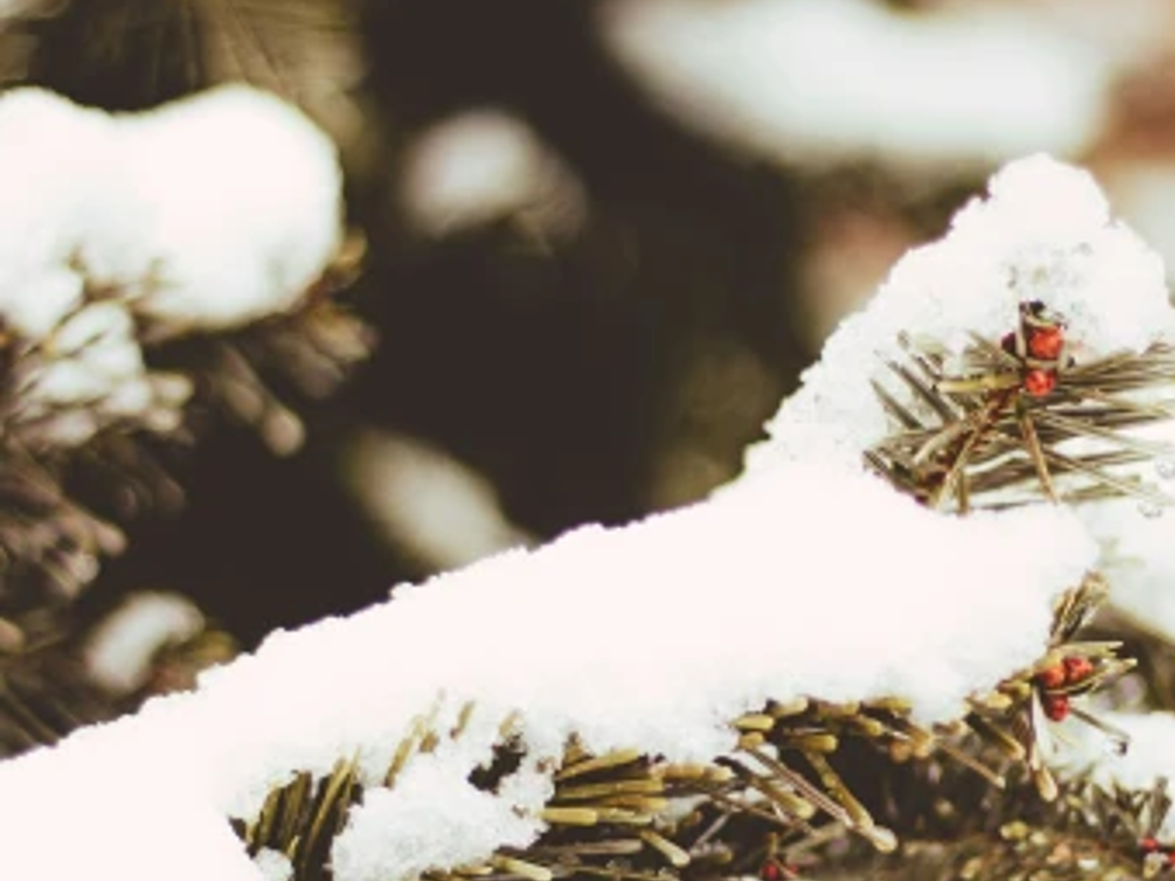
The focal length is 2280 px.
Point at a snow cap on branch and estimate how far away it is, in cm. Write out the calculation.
Location: (982, 303)
Edges: (750, 459), (1124, 227)
Apparent size = √((1124 - 750)² + (459 - 227)²) = 440 px
Real size ≈ 5.5 cm
Distance from the camera = focal length · real size / apparent size = 2280 · 5.5 / 440 = 28.5 cm
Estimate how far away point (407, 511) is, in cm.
50.5
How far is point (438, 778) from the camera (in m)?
0.278
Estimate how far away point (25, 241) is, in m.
0.340
